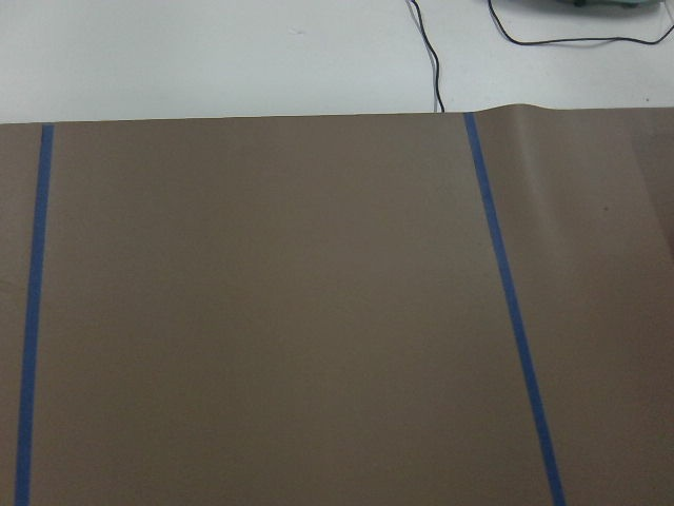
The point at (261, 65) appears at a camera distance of 62 cm.
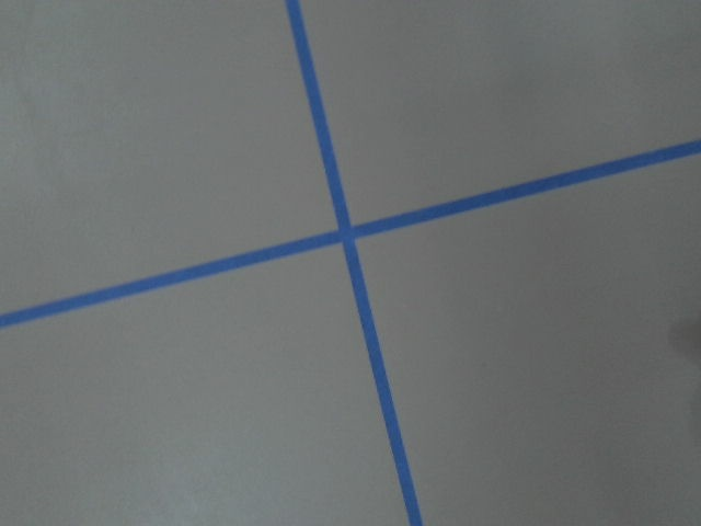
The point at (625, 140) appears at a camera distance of 38 cm.
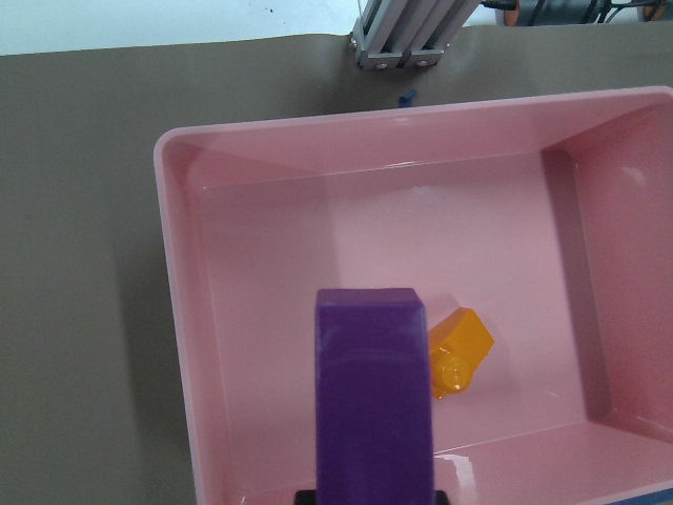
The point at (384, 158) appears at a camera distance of 36 cm.
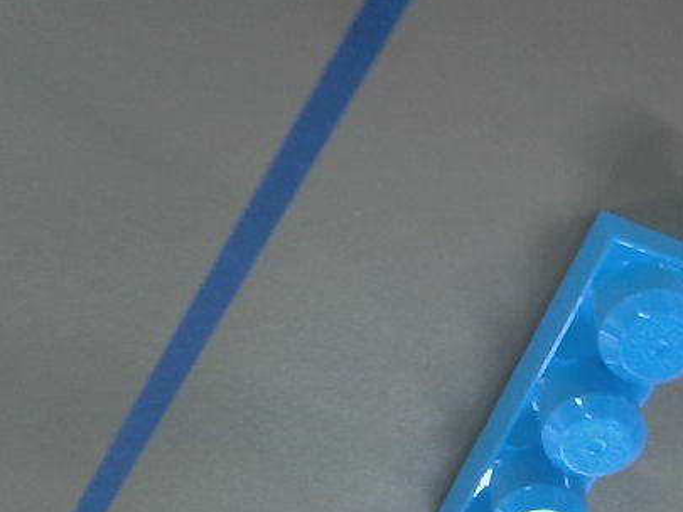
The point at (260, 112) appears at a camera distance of 21 cm.
